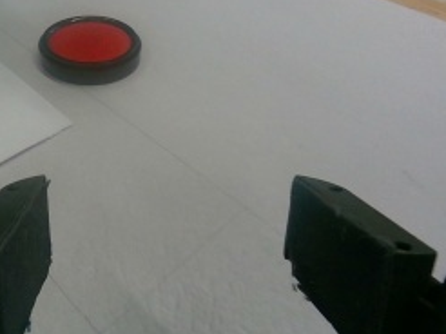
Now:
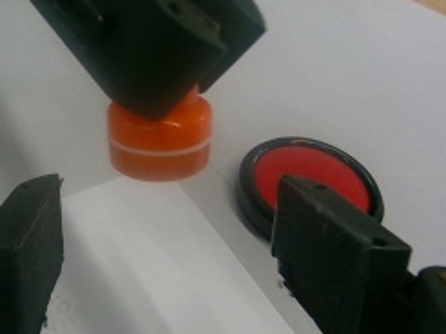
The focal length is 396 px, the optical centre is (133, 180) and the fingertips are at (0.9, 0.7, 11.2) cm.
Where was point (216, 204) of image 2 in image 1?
[22, 64]
